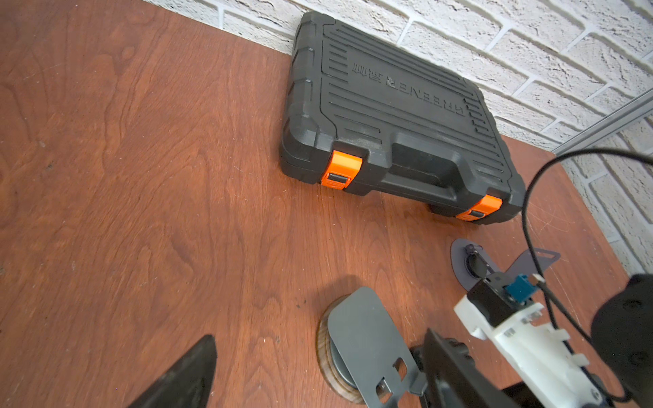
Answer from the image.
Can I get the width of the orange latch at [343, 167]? Around 3.6 cm
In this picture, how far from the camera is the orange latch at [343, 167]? Around 26.9 cm
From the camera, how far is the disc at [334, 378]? Around 21.3 cm
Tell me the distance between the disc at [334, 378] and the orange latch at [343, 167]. Around 20.2 cm
